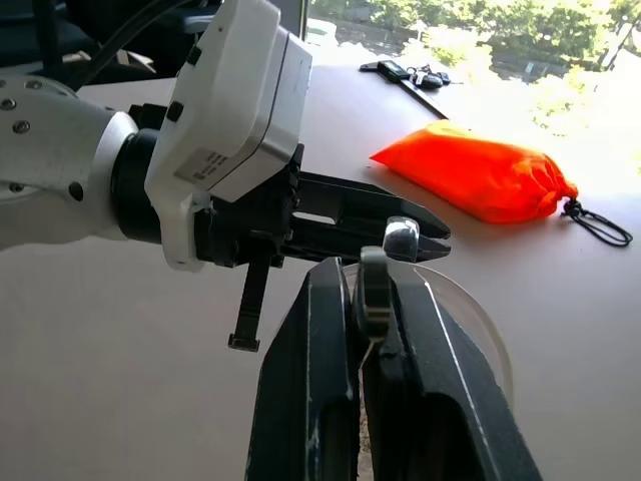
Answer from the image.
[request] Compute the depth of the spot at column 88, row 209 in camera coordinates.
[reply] 6.3 in from the camera.
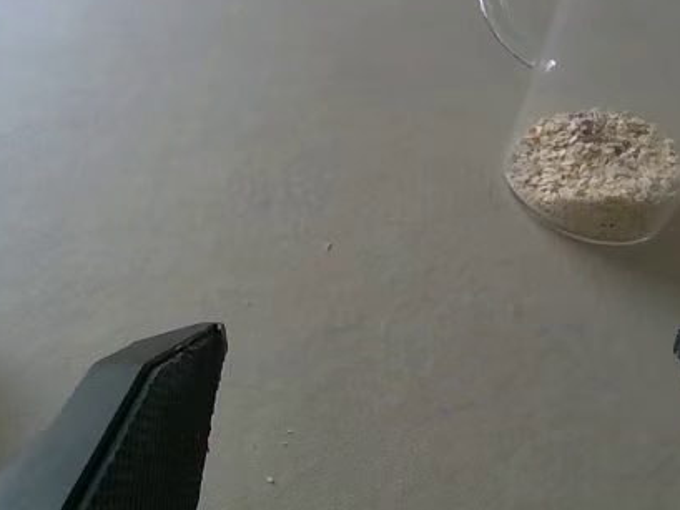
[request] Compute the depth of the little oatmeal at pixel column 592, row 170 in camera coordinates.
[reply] 8.8 in from the camera.
